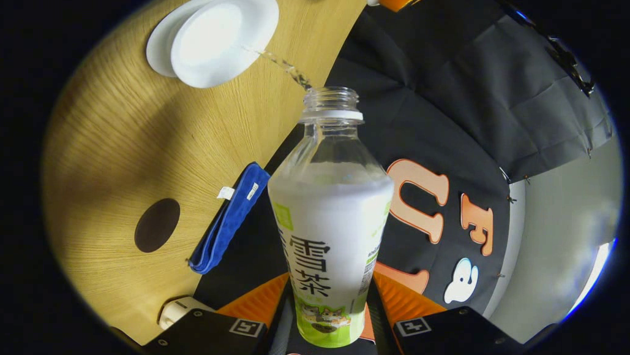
So how far away from us is pixel 369,238 in this picture? I need it in meters. Answer in a sentence.
Measured from the camera, pixel 369,238 is 0.076 m away.

How far is pixel 324,189 from me, looking through this camera? I need it in meters. Answer in a sentence.
The depth of pixel 324,189 is 0.067 m.

Tell me how far into the scene pixel 435,292 sits, measured from the camera. I need it in meters. Answer in a sentence.
Pixel 435,292 lies at roughly 0.451 m from the camera.

Pixel 489,121 is how far from the camera? I need it in meters. Answer in a sentence.
The picture puts pixel 489,121 at a depth of 0.602 m.

Which one is closer up, pixel 394,106 or pixel 326,265? Answer in a sentence.
Of pixel 394,106 and pixel 326,265, the one in front from the camera's view is pixel 326,265.

How distant is pixel 333,246 from pixel 326,265? I need it in meters. Answer in a sentence.
Taking depth into account, pixel 326,265 and pixel 333,246 are 0.013 m apart.

Is the separation between pixel 333,246 and the camera under 0.2 m?
yes

how far pixel 324,189 from pixel 369,238
I need it in meters. Tell me briefly.
Straight-line distance, pixel 324,189 to pixel 369,238: 0.032 m.

